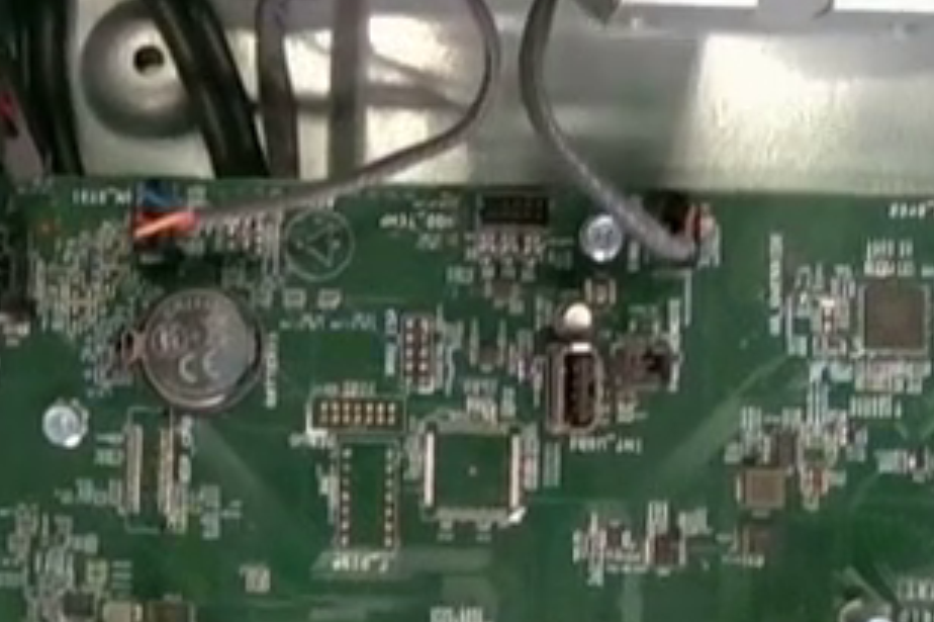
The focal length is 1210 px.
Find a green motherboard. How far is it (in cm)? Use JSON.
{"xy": [674, 493], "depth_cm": 21.1}
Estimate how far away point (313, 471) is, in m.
0.213
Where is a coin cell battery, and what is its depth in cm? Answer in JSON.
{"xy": [207, 344], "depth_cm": 20.8}
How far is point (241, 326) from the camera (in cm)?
20.7
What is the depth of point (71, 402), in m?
0.213
